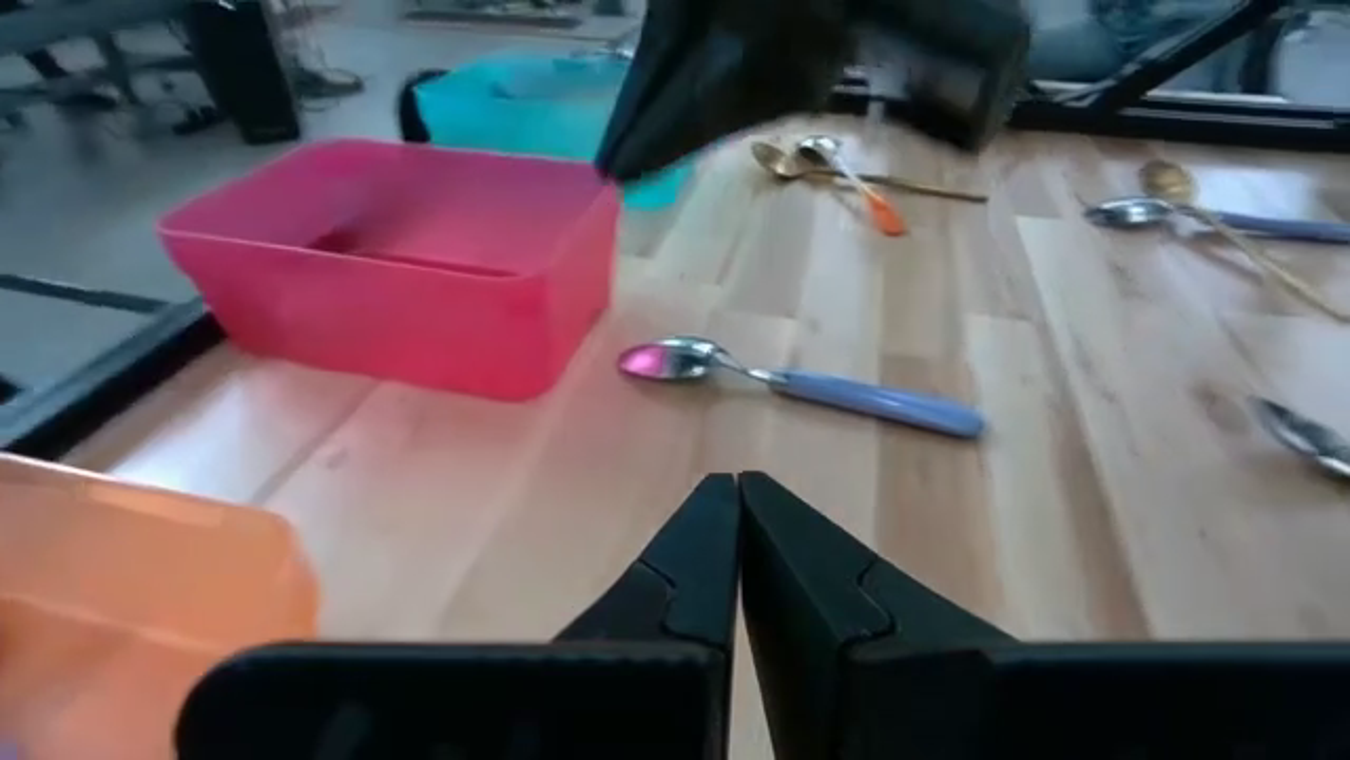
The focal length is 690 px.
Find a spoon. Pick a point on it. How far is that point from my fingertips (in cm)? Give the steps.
Where the fingertips would meet: pixel (743, 506), depth ≈ 11.0 cm
Spoon: pixel (678, 357), depth ≈ 31.9 cm
Forward = object depth - fingertip depth = 31.9 - 11.0 = 20.9 cm
Right of the fingertips ≈ -1.1 cm
Down from the fingertips ≈ -3.3 cm
Total distance = √(forward² + right² + down²) = √(20.9² + (-1.1)² + (-3.3)²) = 21.2 cm
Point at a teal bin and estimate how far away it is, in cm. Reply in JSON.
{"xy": [528, 115], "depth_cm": 44.9}
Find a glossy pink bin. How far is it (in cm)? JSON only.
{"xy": [325, 286], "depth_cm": 28.1}
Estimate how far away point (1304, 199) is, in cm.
50.2
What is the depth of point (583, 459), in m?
0.277
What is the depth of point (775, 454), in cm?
28.1
